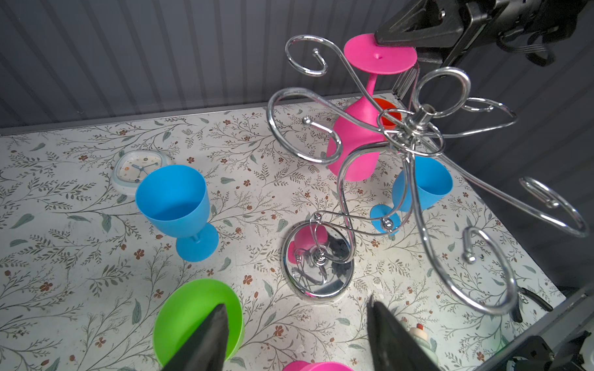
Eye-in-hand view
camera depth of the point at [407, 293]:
436 millimeters.
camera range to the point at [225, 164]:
529 millimeters.
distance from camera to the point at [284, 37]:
573 millimeters.
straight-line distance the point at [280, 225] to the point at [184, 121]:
364 millimeters.
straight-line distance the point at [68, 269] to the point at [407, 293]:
608 millimeters.
